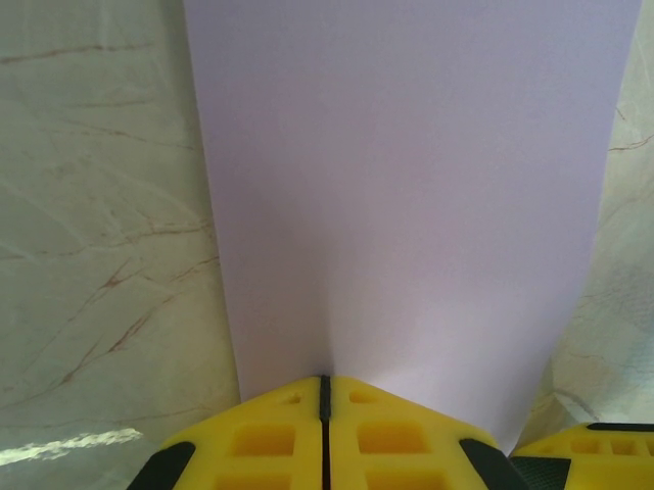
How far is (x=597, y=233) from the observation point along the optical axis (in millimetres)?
119

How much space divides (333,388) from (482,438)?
0.03m

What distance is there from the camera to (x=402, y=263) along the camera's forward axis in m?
0.09

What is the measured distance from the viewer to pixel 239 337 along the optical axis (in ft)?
0.25

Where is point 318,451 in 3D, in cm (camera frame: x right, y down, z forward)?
(0.0, 3.1, 6.1)

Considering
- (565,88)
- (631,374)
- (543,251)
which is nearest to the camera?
(565,88)

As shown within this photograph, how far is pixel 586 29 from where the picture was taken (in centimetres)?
8.4

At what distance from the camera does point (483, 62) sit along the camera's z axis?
0.248 ft

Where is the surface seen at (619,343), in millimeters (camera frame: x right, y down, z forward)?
(122, 40, 162)

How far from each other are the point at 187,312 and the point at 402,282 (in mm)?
46

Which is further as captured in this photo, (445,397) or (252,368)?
(445,397)

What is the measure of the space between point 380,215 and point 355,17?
35 millimetres

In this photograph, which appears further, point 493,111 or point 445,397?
point 445,397

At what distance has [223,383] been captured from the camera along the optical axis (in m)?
0.08

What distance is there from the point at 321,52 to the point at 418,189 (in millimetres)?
33

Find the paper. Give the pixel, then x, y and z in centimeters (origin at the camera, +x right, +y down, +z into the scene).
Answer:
(409, 184), at (1.8, -1.2, 8.0)

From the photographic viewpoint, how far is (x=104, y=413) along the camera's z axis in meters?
0.07

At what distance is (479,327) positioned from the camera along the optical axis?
0.11 m
